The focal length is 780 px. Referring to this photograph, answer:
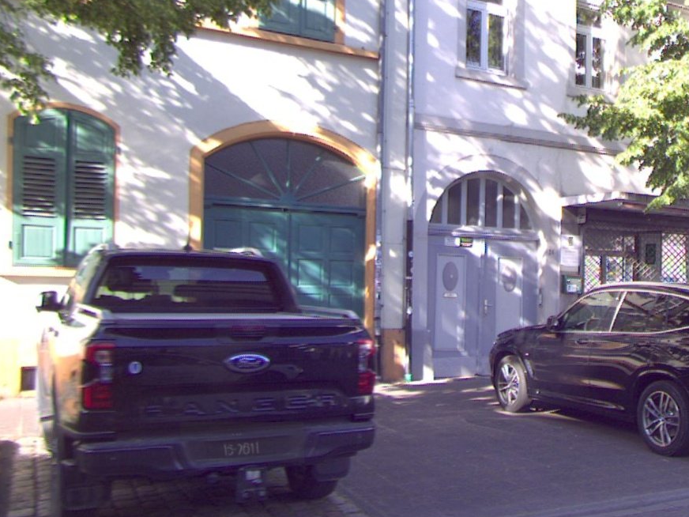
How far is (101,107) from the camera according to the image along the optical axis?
11582 mm

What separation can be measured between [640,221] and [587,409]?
21.6 feet

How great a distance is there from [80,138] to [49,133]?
15.1 inches

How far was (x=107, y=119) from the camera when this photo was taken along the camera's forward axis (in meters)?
11.6

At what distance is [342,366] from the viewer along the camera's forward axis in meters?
5.18

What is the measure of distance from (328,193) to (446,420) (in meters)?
7.59

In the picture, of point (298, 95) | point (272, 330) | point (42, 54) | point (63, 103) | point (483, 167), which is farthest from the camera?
point (483, 167)

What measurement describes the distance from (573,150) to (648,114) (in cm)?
359

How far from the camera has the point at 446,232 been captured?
13.7m

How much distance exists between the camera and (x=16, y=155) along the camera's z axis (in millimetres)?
11163

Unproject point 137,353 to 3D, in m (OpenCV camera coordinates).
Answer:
(-1.11, 0.51, 4.53)

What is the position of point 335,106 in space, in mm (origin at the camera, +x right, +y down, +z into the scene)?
(-108, -2332, 12731)

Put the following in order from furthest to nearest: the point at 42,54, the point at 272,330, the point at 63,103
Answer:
the point at 63,103, the point at 42,54, the point at 272,330

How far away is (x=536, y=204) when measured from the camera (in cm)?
1415

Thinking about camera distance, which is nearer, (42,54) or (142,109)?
(42,54)

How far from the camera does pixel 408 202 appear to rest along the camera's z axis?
42.9 ft

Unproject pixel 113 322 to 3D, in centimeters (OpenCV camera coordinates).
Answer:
(-122, 34, 449)

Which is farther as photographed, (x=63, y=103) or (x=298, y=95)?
(x=298, y=95)

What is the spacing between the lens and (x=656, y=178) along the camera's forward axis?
1254cm

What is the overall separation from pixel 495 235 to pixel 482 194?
2339 millimetres

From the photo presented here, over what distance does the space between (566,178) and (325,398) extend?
1050 centimetres

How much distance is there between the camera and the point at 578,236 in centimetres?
1430
